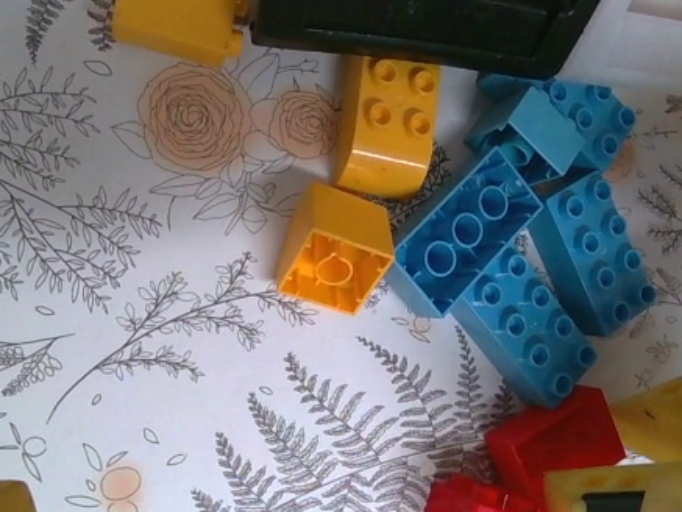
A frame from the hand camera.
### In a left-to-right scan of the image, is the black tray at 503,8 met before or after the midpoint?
after

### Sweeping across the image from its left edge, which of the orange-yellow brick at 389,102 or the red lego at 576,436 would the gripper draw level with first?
the orange-yellow brick

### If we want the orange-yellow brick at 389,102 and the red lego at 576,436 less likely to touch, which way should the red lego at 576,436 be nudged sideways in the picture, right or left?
right

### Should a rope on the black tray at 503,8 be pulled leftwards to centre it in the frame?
yes

